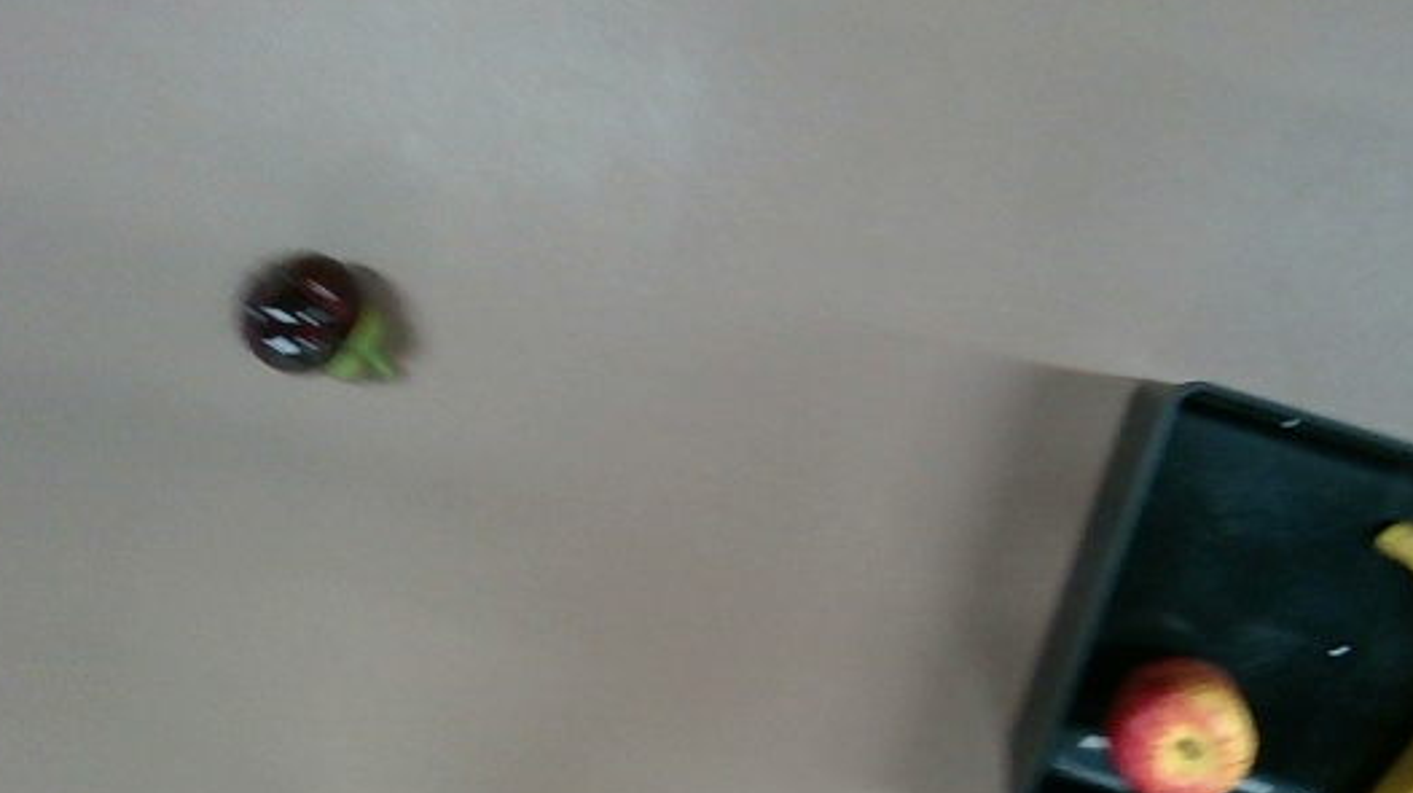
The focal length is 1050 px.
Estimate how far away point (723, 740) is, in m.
0.592
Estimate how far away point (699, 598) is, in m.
0.571
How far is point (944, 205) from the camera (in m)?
0.509
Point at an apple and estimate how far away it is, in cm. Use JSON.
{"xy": [1180, 727], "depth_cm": 49.8}
